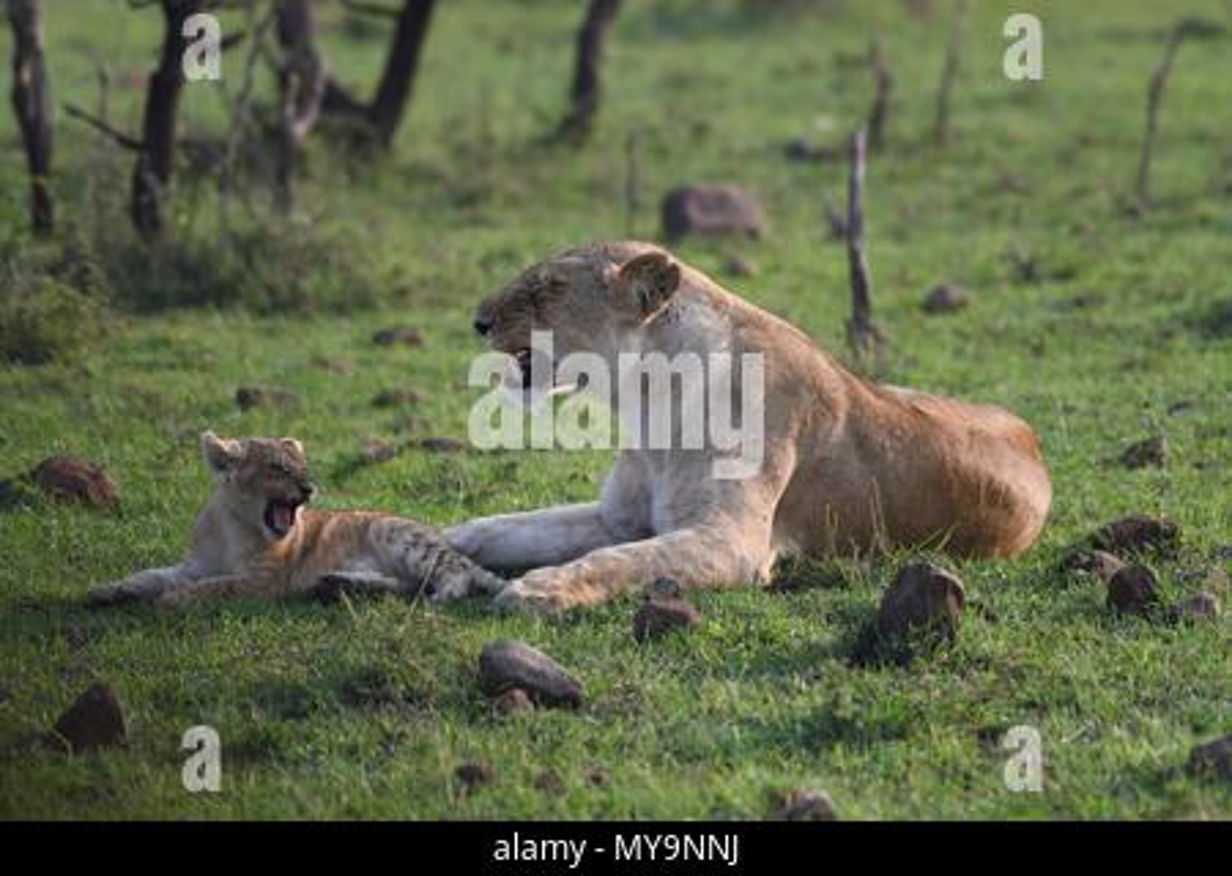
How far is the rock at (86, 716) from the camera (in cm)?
679.3
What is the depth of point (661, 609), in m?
7.74
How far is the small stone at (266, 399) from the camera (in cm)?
1175.8
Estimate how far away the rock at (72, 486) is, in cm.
972.7
